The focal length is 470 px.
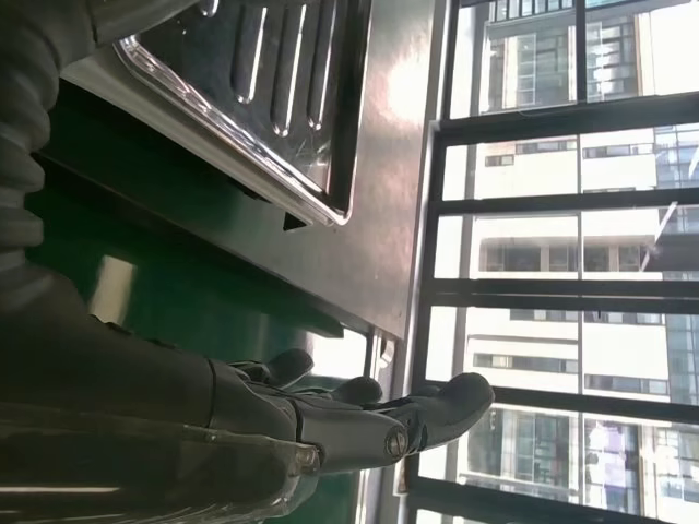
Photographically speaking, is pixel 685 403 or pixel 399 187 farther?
pixel 685 403

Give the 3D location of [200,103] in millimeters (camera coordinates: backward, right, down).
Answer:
(-252, -79, -84)

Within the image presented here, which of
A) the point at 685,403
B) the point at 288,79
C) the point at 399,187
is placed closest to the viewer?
the point at 288,79

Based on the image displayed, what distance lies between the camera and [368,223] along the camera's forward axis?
2.121 feet

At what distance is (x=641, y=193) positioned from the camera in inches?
103.47

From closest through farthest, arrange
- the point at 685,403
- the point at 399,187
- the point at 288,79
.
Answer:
the point at 288,79
the point at 399,187
the point at 685,403

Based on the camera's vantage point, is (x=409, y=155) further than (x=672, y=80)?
No

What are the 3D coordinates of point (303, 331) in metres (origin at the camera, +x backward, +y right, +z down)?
(-0.555, -0.054, 0.082)

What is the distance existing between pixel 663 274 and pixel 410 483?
72.22 inches

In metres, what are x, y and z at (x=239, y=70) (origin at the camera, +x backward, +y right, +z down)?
(-0.291, -0.067, -0.117)

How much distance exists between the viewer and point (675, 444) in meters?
2.302

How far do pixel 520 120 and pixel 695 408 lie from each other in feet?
6.168

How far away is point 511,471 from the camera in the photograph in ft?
8.483

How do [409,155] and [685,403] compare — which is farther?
[685,403]

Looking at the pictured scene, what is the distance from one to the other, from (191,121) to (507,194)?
9.685 feet

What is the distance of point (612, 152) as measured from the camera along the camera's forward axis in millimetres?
2759

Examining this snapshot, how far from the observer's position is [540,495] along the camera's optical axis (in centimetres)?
249.9

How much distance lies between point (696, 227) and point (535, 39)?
66.60 inches

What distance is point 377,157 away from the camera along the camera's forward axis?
67.4 cm

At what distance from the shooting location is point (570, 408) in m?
2.535

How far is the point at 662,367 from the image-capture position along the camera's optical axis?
2.403 meters

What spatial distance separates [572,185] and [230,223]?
9.360 ft

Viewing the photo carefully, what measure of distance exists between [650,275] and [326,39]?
8.944 feet
